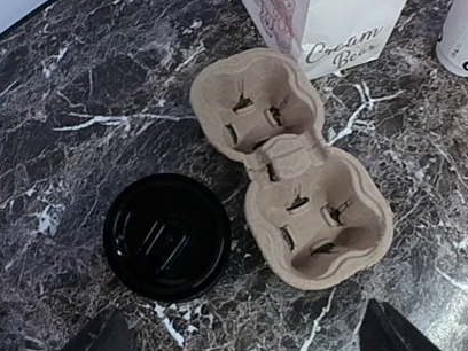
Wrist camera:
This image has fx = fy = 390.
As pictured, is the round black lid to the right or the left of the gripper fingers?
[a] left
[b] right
a
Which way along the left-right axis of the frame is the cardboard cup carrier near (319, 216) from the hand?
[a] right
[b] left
a
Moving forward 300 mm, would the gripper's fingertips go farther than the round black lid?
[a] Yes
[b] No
a
